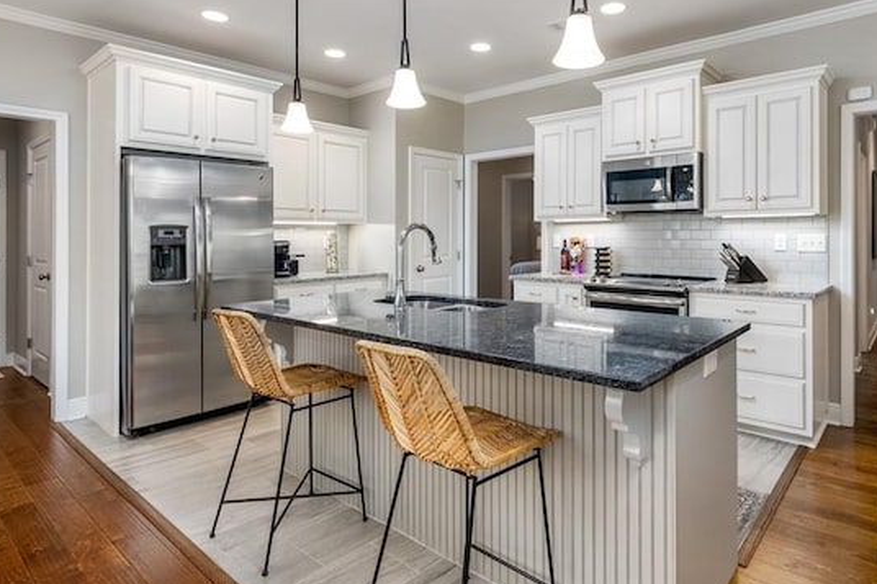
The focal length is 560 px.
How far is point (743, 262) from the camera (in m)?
3.898
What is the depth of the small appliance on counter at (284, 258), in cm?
473.8
